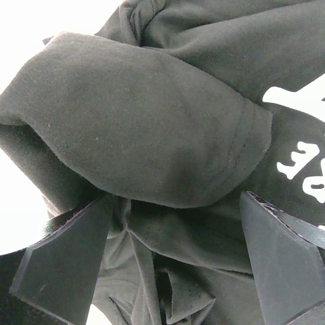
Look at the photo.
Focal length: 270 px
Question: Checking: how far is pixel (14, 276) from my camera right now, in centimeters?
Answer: 6.5 cm

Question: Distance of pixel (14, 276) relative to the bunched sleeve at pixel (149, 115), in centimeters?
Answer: 6.9 cm

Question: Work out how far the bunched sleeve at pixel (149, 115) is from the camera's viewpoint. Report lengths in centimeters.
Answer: 10.7 cm

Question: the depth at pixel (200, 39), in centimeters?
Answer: 12.4 cm

